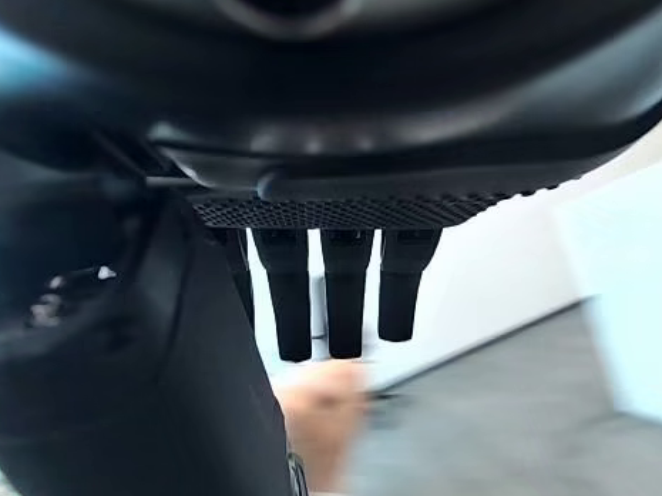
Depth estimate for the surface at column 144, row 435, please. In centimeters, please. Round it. 6
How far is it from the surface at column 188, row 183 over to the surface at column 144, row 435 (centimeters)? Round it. 4
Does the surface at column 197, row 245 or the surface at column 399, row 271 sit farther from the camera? surface at column 399, row 271
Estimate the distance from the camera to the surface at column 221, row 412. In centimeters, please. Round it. 7
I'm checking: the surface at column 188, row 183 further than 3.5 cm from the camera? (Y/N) Y
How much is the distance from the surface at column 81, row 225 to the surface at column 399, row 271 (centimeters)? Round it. 9
